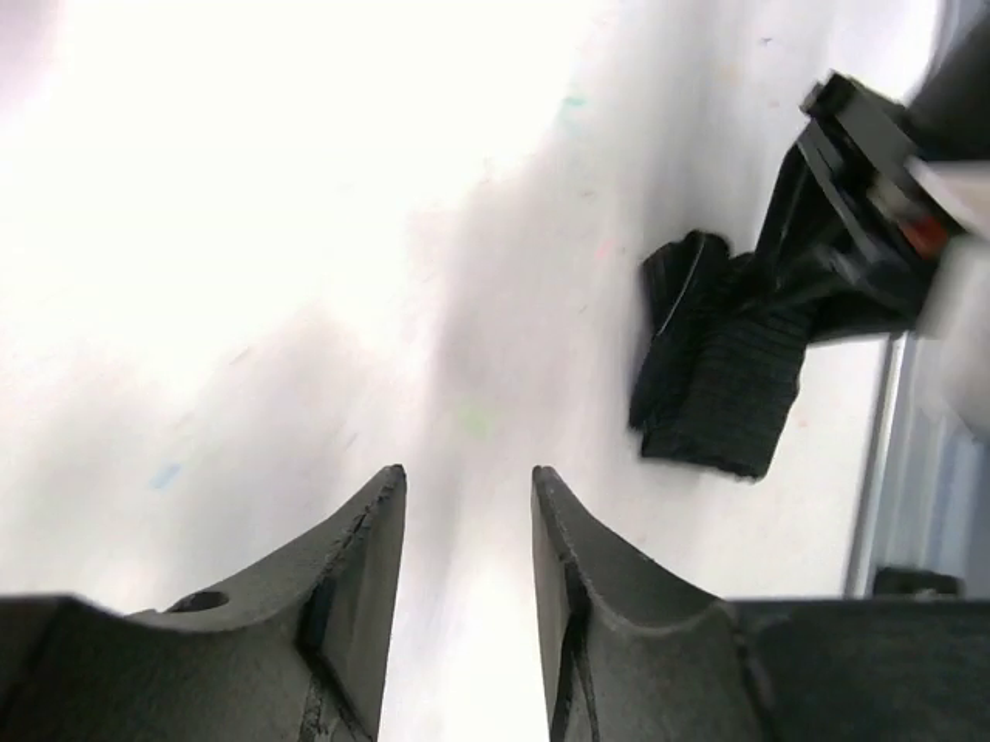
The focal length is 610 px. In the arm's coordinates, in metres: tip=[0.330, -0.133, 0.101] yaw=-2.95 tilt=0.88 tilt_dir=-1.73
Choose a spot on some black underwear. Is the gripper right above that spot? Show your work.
Black underwear: pixel (720, 379)
Where the gripper would land: (392, 432)
Error right in the image ≈ 0.130 m
Error up in the image ≈ 0.021 m
Image right, in the arm's axes = (cos(yaw), sin(yaw)) = (cos(-2.95), sin(-2.95)) = (-0.982, -0.190)
Image up, in the arm's axes = (-sin(yaw), cos(yaw)) = (0.190, -0.982)
Move = error right × image right + error up × image up = 0.130 × (-0.982, -0.190) + 0.021 × (0.190, -0.982) = (-0.124, -0.045) m
Target = tip + move = (0.330, -0.133) + (-0.124, -0.045) = (0.206, -0.178) m
Distance to move = √((-0.124)² + (-0.045)²) = 0.132 m
Lined up (within 0.02 m)? 0.132 ≥ 0.02, so no
